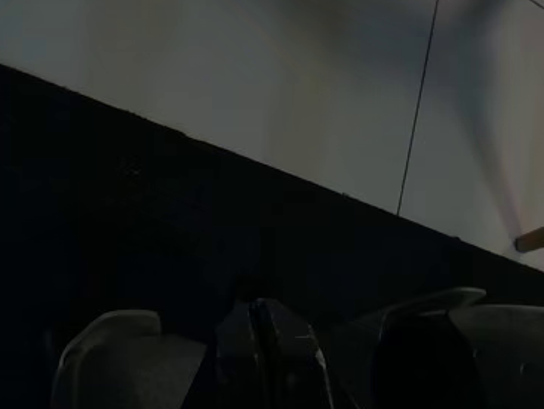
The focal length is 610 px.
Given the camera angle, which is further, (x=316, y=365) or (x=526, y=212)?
(x=526, y=212)

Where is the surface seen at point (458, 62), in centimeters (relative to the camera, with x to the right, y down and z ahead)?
(26.3, -19.7, 90.1)

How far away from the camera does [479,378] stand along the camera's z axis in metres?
0.329

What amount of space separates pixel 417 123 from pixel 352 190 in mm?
147

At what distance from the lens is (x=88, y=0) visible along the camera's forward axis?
2.050 feet

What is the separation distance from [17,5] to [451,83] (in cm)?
58.1

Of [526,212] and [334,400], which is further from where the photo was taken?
[526,212]

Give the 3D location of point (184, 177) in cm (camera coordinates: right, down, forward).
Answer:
(-9.2, -2.7, 64.5)

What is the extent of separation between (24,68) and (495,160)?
0.652 metres

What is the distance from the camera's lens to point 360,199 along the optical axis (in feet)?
2.574

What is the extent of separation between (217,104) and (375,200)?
0.810ft

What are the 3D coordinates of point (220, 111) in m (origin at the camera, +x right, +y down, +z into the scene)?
(-0.059, -0.103, 0.700)

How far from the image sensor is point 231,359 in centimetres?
8.3

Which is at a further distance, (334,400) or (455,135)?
(455,135)

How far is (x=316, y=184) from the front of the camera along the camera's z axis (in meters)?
0.747

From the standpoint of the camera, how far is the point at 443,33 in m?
0.897

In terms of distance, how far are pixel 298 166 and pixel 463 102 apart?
0.296 m

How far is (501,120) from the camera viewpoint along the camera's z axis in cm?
91.7

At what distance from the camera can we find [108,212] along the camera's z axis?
603mm

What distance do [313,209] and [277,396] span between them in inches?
25.53

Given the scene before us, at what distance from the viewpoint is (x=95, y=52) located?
24.84 inches

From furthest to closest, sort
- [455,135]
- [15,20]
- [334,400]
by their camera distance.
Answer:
[455,135] > [15,20] > [334,400]

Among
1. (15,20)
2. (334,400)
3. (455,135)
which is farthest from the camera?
(455,135)
